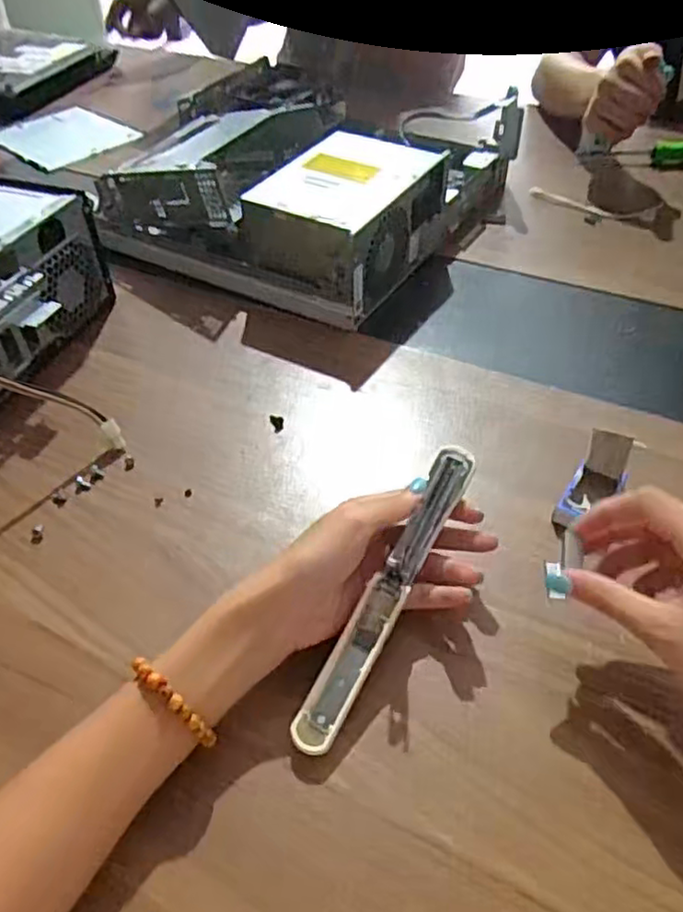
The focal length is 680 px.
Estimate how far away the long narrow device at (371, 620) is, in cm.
35.3
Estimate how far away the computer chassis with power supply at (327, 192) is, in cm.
68.2
